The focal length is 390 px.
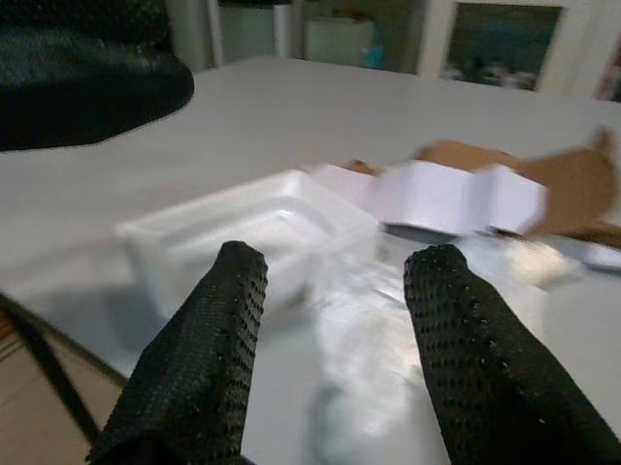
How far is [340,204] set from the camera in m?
0.306

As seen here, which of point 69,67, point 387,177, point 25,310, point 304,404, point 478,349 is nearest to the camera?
point 478,349

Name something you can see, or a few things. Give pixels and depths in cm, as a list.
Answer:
- folded white paper (456, 194): 29.3 cm

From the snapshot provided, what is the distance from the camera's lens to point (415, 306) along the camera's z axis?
0.326 feet

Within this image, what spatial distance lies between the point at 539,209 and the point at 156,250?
268mm

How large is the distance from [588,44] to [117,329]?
42.99 inches

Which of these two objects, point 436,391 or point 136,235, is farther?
point 136,235

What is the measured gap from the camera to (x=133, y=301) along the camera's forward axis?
0.254 meters

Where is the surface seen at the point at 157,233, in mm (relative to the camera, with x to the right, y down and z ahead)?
(-110, 4, 287)

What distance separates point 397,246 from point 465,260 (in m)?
0.215

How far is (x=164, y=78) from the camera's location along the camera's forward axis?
0.327 feet

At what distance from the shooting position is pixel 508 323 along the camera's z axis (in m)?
0.066

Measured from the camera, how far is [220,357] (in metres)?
0.063

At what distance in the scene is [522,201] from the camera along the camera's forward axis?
26.8 cm

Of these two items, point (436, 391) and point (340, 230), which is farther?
point (340, 230)

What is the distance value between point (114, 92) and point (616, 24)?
1.110 m

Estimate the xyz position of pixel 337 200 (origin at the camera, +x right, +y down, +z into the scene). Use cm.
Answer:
(2.2, -2.3, 30.9)

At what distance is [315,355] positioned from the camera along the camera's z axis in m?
0.220
